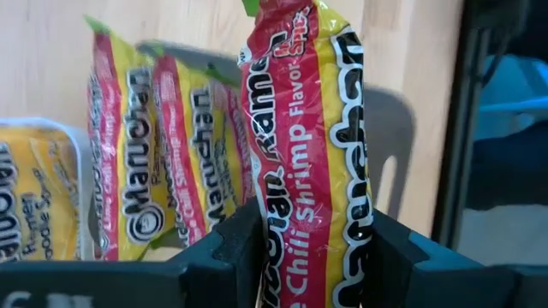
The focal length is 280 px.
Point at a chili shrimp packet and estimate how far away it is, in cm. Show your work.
Pixel: (304, 154)
Edges: (251, 157), (365, 150)
Span in pixels = √((365 - 251)² + (157 - 150)²) = 114 px
Actual span ≈ 3.0 cm
Depth = focal length · actual span / span in pixels = 280 · 3.0 / 114 = 7.4 cm
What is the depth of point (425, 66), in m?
0.28
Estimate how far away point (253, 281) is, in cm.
8.0
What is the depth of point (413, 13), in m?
0.27
